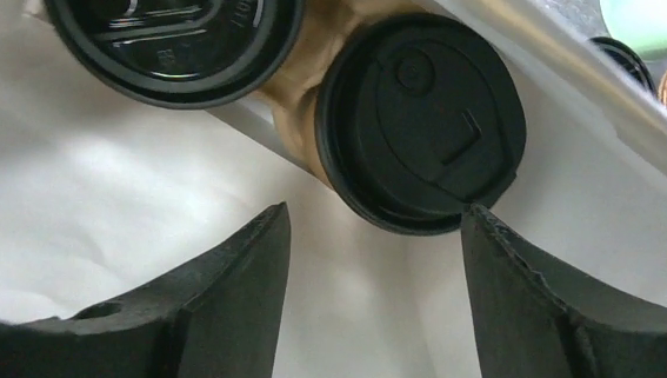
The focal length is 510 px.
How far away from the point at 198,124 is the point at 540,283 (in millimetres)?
239

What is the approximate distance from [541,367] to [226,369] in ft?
0.17

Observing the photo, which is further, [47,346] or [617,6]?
[617,6]

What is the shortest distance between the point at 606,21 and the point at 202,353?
45.3cm

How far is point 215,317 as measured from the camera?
8.5 centimetres

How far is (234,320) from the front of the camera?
0.314 feet

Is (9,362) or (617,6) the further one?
(617,6)

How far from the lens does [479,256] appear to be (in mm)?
122

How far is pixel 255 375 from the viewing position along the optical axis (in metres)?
0.11

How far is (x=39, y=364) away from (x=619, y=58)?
394 millimetres

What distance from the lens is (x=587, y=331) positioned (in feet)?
0.19

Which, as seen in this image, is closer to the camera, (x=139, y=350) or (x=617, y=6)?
(x=139, y=350)

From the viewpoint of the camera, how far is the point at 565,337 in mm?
66

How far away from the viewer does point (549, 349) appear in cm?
7.2

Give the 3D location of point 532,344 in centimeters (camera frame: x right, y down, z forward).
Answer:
(3.2, 2.5, 8.0)

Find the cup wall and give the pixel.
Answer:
(311,48)

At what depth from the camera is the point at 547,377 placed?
0.07 meters

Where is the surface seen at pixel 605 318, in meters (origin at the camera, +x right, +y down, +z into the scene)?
(0.037, 0.018, 0.067)
